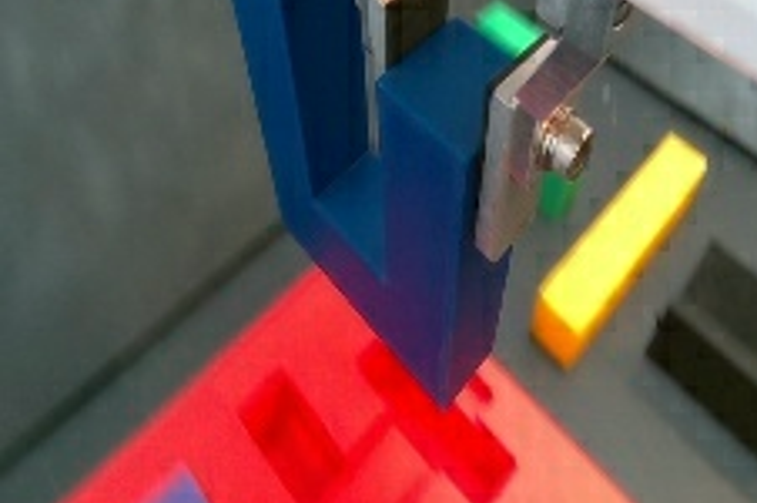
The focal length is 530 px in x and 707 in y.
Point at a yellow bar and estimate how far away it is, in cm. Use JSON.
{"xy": [597, 273], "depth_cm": 39.6}
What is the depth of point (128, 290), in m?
0.389
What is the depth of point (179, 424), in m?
0.309
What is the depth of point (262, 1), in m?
0.160
